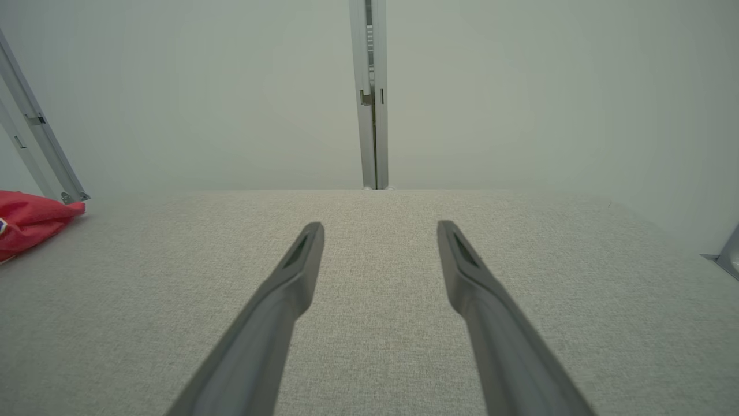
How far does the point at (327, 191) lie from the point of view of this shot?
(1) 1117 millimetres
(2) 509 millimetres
2
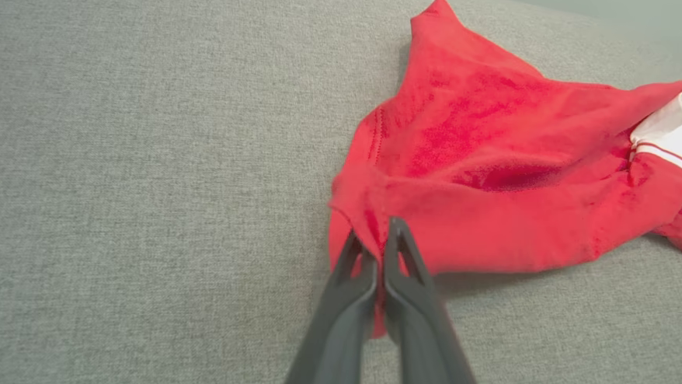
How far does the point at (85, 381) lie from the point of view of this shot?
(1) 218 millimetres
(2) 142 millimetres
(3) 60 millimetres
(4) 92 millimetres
2
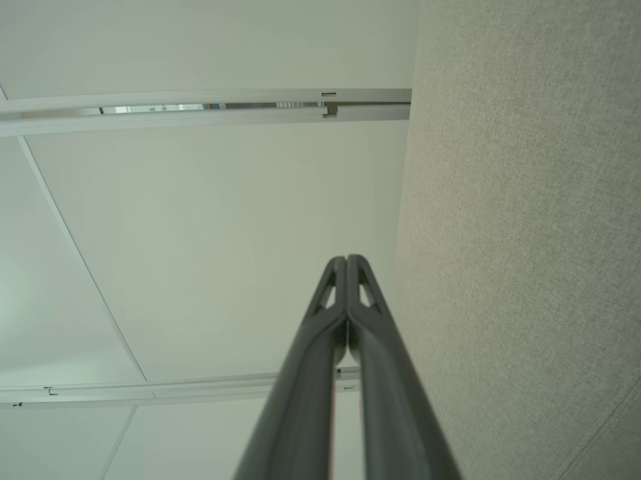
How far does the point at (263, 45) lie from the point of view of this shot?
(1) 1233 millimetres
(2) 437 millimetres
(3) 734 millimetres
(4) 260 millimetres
3
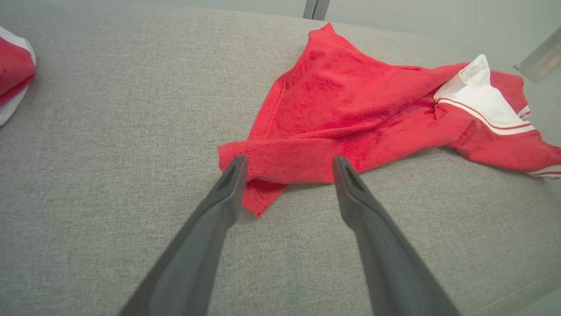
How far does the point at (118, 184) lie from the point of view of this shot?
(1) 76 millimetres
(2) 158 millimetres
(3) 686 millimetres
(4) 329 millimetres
2
